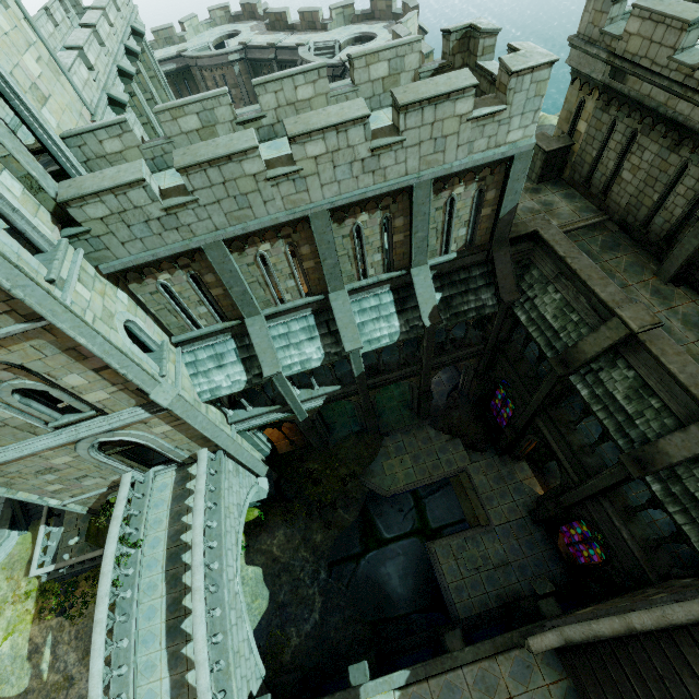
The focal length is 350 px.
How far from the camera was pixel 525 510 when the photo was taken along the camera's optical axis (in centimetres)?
1791

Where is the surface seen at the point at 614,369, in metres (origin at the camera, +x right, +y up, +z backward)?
(8.54, -0.65, -11.27)

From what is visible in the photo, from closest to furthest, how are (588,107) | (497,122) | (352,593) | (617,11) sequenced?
(497,122), (617,11), (588,107), (352,593)

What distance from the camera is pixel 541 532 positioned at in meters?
17.3

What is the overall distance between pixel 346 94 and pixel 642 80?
9.33m

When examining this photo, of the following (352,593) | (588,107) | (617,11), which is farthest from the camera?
(352,593)

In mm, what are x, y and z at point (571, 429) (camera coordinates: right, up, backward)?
(8675, -3133, -13641)

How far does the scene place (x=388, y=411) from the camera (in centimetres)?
2169

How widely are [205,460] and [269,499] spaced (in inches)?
269

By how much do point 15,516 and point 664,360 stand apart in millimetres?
31364

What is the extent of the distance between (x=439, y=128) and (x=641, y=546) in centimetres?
1429

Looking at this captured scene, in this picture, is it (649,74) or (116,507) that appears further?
(116,507)

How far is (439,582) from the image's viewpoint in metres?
16.8

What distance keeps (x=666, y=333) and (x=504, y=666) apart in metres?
10.9

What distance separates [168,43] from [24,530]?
4469 centimetres

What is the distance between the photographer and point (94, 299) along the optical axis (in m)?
9.31

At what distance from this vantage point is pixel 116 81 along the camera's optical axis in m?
15.4

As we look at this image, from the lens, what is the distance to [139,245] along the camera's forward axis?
952 centimetres

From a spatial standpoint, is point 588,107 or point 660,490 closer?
point 660,490

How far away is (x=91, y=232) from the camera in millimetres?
8922

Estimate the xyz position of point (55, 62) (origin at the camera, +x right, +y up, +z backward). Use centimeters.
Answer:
(-923, 899, -1096)

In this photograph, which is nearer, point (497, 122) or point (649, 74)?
point (497, 122)

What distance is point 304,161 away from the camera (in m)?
8.94
